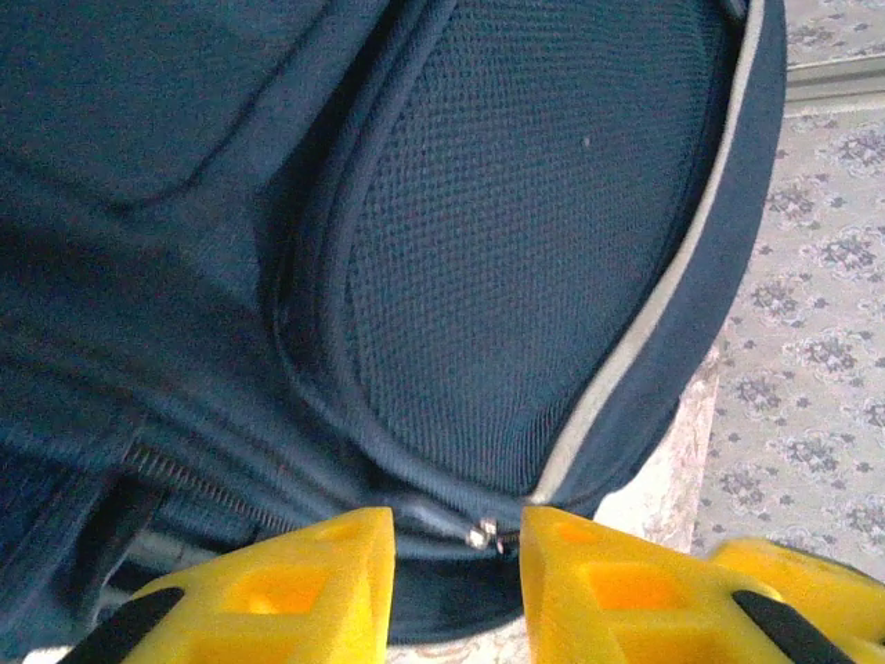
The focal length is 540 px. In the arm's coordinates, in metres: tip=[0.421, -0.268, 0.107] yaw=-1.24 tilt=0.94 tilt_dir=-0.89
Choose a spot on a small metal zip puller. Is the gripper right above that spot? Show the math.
Small metal zip puller: at (480, 531)
Spot straight below the gripper: (342, 489)
Gap right in the image ≈ 0.049 m
Gap up in the image ≈ -0.030 m
Image right, in the arm's axes = (cos(yaw), sin(yaw)) = (cos(-1.24), sin(-1.24)) = (0.325, -0.946)
Image up, in the arm's axes = (-sin(yaw), cos(yaw)) = (0.946, 0.325)
Move = gap right · image right + gap up · image up = 0.049 · (0.325, -0.946) + (-0.030) · (0.946, 0.325) = (-0.012, -0.056) m
Goal = tip + move = (0.421, -0.268) + (-0.012, -0.056) = (0.409, -0.324) m
Distance to move = √((-0.012)² + (-0.056)²) = 0.057 m
Lined up (within 0.02 m)? 0.057 ≥ 0.02, so no
